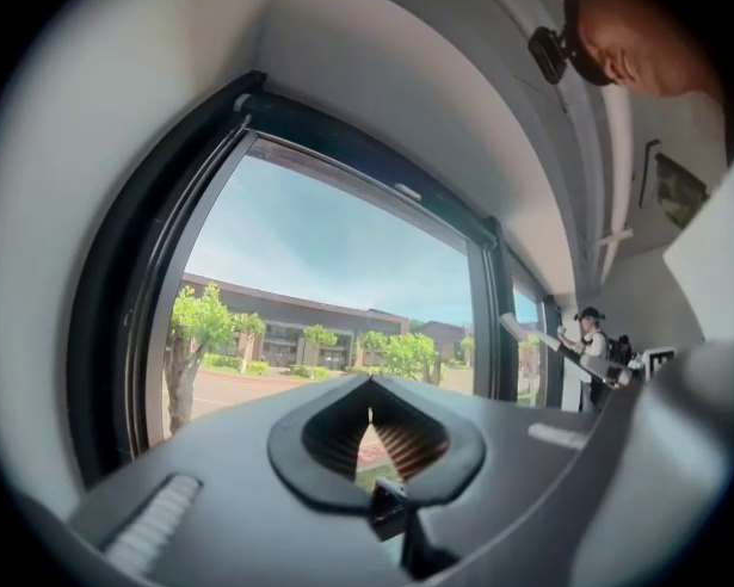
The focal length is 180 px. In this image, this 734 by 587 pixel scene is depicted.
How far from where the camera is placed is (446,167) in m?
0.457

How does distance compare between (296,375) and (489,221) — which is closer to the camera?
(296,375)

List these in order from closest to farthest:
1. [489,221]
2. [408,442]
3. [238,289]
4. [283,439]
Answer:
[283,439], [408,442], [238,289], [489,221]

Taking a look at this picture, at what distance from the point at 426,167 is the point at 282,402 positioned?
0.626 metres

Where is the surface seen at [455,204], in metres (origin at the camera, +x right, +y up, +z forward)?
(0.255, 0.257, 0.463)

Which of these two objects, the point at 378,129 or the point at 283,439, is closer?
the point at 283,439

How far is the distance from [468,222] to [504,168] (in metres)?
0.211

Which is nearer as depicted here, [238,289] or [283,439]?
[283,439]

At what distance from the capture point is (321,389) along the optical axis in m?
0.085

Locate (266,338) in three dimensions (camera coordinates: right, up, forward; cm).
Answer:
(-18.5, -8.3, 30.5)

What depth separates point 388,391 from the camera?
8.6 cm

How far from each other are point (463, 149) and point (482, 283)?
41.5cm

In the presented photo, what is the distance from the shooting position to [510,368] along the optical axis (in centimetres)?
45.7

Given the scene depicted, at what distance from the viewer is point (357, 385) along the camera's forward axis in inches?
3.61

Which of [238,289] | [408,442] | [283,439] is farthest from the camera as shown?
[238,289]

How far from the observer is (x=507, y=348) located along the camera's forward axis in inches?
18.58

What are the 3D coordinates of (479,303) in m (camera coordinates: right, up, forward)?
(0.368, -0.034, 0.541)

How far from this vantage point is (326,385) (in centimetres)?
8.9

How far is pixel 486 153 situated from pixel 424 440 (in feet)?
2.100

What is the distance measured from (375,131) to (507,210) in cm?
56.8

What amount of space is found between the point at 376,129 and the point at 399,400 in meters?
0.558

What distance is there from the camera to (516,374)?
457 mm

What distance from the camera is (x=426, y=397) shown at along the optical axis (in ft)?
0.251
